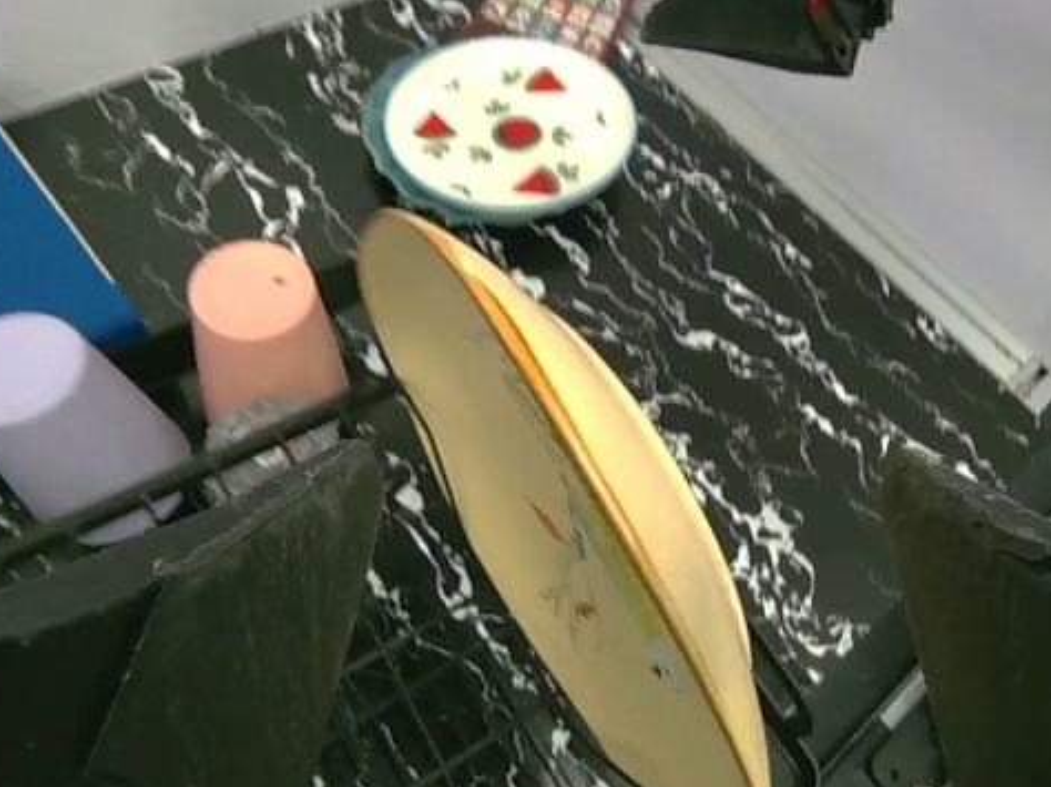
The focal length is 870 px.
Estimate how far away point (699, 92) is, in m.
0.819
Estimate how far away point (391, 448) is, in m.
0.574
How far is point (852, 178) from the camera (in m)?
0.827
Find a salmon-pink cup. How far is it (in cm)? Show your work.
Position in the image: (264, 338)
Endpoints: (243, 239), (277, 402)
Span in pixels = sqrt((277 - 243)^2 + (402 - 239)^2) = 167 px
Actual span: about 8.8 cm
Distance from the camera = focal length * actual span / span in pixels = 870 * 8.8 / 167 = 45.8 cm
